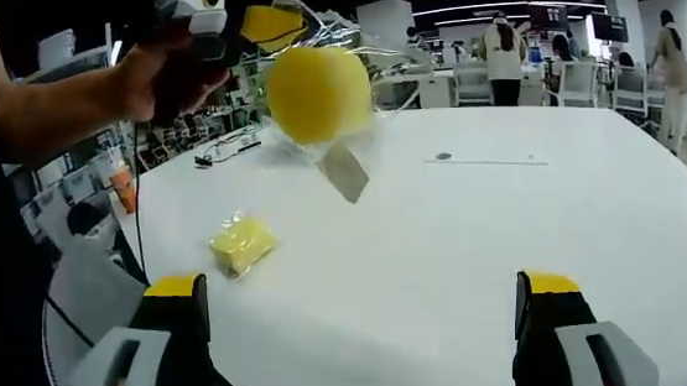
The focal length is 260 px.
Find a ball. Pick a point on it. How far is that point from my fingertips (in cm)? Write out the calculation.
Where the fingertips would meet: at (384, 269), depth: about 12.8 cm
Ball: at (318, 92), depth: about 16.5 cm
Forward = object depth - fingertip depth = 16.5 - 12.8 = 3.7 cm
Right of the fingertips: about -4.0 cm
Down from the fingertips: about -10.2 cm
Straight-line distance = sqrt(forward^2 + right^2 + down^2) = sqrt(3.7^2 + (-4.0)^2 + (-10.2)^2) = 11.6 cm
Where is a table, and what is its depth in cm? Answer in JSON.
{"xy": [484, 228], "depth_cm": 33.7}
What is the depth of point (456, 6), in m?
4.99
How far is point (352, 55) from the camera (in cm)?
17.0
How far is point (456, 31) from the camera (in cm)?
541.5
